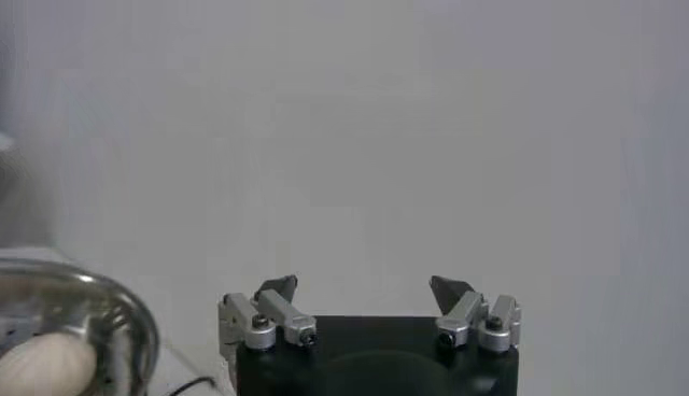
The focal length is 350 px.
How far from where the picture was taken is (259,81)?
1.731 ft

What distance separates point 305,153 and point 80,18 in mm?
612

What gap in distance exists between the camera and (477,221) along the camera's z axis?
0.401m

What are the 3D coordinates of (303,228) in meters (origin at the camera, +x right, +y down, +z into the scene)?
(-0.065, 0.041, 0.503)

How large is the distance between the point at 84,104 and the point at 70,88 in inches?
2.41

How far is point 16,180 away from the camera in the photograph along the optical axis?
853mm

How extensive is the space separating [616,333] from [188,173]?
24.36 inches

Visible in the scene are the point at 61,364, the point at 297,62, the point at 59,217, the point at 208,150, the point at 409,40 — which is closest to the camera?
the point at 61,364

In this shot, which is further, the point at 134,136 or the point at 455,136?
the point at 134,136

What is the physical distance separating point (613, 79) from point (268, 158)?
424 mm

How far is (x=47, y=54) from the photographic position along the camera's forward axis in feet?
2.522

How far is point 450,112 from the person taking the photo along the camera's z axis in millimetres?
411

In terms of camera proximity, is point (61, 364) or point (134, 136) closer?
point (61, 364)

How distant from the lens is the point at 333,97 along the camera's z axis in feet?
1.567

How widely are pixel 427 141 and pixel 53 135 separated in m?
0.833

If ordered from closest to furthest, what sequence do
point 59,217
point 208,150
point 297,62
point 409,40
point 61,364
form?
point 61,364, point 409,40, point 297,62, point 208,150, point 59,217

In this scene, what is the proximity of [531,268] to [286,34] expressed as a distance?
17.51 inches

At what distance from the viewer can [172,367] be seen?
586 mm

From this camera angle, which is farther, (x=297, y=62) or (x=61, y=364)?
(x=297, y=62)

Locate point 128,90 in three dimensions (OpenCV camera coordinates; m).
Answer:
(-0.413, -0.204, 0.657)

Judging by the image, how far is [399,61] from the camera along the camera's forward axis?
43.8 cm

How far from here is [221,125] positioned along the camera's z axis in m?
0.562

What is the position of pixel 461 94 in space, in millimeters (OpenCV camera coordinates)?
(130, -121, 405)
